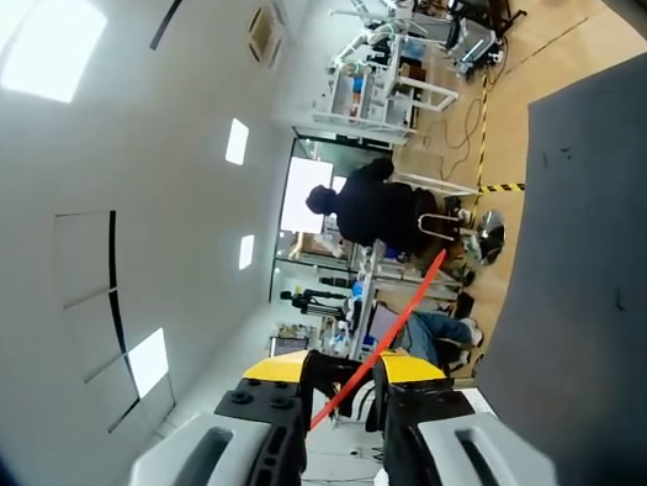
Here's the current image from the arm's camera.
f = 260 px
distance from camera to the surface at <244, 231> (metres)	4.4
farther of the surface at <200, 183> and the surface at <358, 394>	surface at <200, 183>
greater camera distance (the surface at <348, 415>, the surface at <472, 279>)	surface at <472, 279>
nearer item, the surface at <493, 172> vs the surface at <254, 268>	surface at <493, 172>
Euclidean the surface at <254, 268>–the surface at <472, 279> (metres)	4.4
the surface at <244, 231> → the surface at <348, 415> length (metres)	3.8
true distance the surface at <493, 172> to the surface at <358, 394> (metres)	1.7
